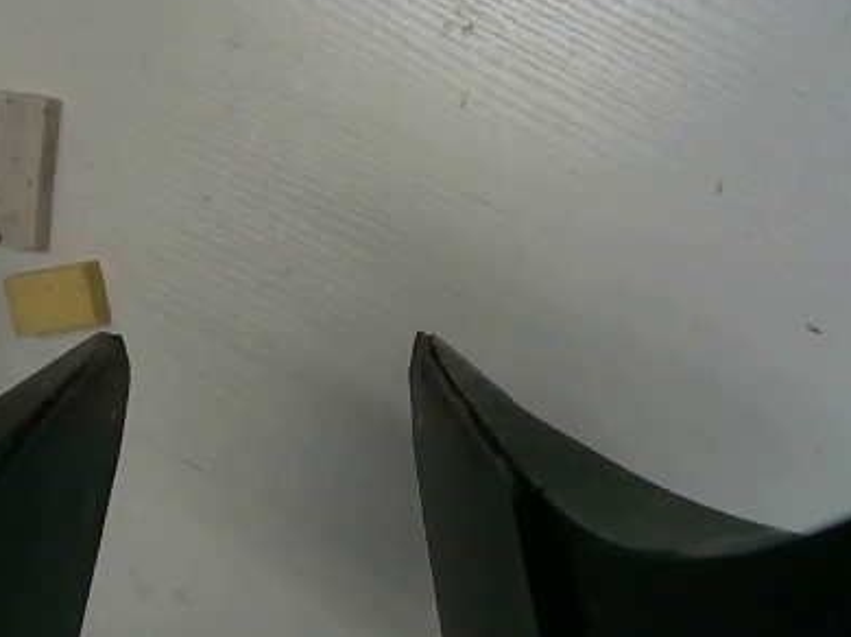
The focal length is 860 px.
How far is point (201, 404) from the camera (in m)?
0.306
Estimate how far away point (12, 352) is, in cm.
31.9
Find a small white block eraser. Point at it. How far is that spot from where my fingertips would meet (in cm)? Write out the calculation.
Where the fingertips would meet: pixel (267, 352), depth ~ 14.9 cm
Small white block eraser: pixel (25, 129), depth ~ 29.3 cm
Ahead = object depth - fingertip depth = 29.3 - 14.9 = 14.4 cm
Right of the fingertips ~ -9.0 cm
Down from the fingertips ~ -6.0 cm
Total distance = sqrt(ahead**2 + right**2 + down**2) = sqrt(14.4**2 + (-9.0)**2 + (-6.0)**2) = 18.0 cm
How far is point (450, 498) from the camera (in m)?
0.112
